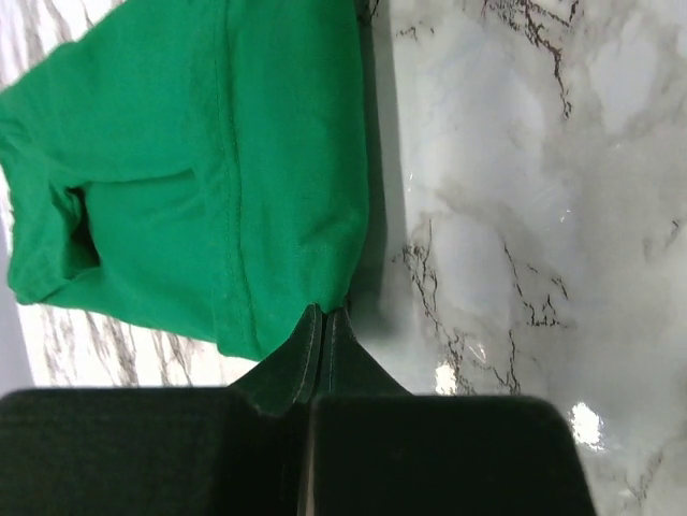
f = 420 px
Please determine how far apart pixel (245, 159) and pixel (550, 386) are. Answer in millimeters. Number only. 142
Looking at this photo, what's the depth of pixel (592, 238) in millimeters? Number only. 118
So how far is pixel (437, 316) from pixel (592, 238) in millimeters? Number only. 58
Determine the distance from pixel (594, 190) to pixel (74, 98). Answer in millimeters. Number only. 315
